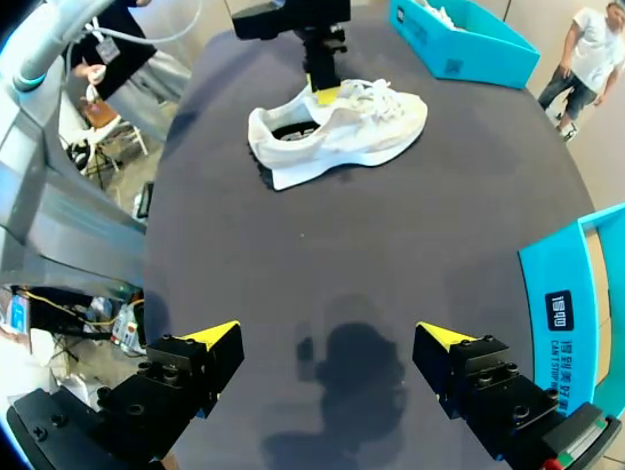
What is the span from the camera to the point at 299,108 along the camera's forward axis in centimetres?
31.6

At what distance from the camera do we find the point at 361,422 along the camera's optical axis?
0.25 metres

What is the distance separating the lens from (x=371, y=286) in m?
0.30

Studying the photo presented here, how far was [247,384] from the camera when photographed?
288 mm

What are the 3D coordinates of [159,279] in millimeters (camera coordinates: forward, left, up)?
(361, 274, -77)

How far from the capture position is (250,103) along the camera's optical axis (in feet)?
1.49

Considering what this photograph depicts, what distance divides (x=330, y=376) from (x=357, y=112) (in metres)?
0.35

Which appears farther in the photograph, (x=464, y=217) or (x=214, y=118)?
(x=214, y=118)

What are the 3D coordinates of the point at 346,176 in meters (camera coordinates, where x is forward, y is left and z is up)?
(0.359, -0.052, 0.090)

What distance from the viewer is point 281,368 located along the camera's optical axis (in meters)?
0.29

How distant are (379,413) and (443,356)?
0.26 metres

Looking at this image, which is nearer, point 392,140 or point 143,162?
point 392,140

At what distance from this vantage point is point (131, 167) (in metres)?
1.62

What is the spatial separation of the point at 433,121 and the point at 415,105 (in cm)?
8.0

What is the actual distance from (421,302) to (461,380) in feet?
0.80

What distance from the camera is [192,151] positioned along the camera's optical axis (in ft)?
1.44

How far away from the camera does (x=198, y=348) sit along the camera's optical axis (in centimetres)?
7.3

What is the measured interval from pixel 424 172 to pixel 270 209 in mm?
249

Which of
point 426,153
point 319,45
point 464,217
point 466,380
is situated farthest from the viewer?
point 426,153

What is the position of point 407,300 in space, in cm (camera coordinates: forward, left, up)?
(29.0, -12.4, -8.6)

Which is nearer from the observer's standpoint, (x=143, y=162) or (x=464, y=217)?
(x=464, y=217)

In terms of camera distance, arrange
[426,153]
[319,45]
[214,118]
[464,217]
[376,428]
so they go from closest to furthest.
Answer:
[319,45]
[376,428]
[464,217]
[426,153]
[214,118]

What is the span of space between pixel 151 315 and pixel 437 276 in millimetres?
470
